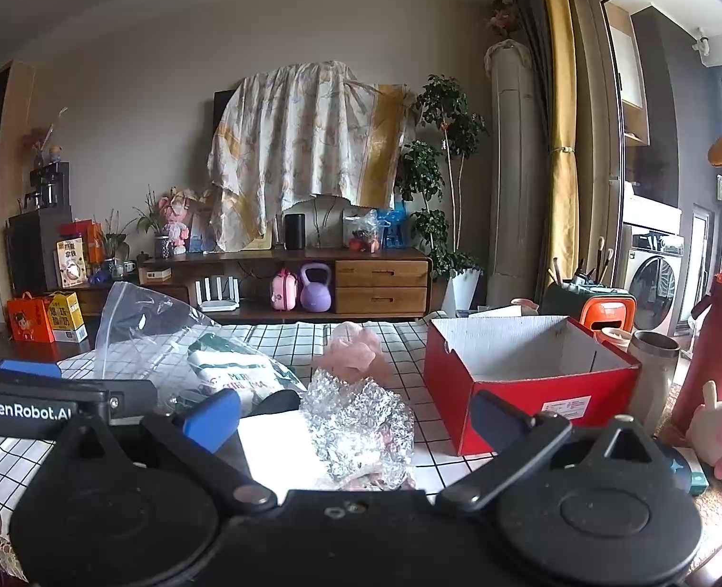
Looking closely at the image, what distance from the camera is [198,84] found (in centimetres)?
176.6

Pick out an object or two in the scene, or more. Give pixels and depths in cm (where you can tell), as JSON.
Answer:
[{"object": "small plush rabbit", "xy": [713, 423]}, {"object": "orange container", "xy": [608, 314], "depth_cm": 58.7}, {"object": "bubble wrap", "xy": [361, 423], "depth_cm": 34.3}, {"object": "metal cup", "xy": [653, 376], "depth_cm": 34.1}, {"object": "bag", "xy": [175, 347], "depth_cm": 36.4}]

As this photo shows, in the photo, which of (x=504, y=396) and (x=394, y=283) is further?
(x=394, y=283)

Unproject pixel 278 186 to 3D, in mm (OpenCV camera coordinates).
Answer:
(-450, -594, 1860)

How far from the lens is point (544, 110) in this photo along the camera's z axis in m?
1.50

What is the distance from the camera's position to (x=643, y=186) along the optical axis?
1.57 m

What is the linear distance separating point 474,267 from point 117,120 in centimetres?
249.5

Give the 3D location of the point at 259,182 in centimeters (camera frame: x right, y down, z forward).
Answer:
(-55.9, -62.1, 185.1)

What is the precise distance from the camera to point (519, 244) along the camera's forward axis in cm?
174.3

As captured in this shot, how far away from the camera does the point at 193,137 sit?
72.92 inches

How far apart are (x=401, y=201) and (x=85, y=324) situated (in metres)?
2.18

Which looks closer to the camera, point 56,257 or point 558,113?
point 558,113

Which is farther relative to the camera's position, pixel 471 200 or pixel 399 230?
pixel 399 230

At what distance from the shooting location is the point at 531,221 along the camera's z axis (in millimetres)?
1694

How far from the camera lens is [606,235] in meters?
1.47

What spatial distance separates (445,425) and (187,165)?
210.5cm

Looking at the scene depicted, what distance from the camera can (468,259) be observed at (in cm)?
186.7

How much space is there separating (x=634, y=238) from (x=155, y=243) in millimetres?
2728
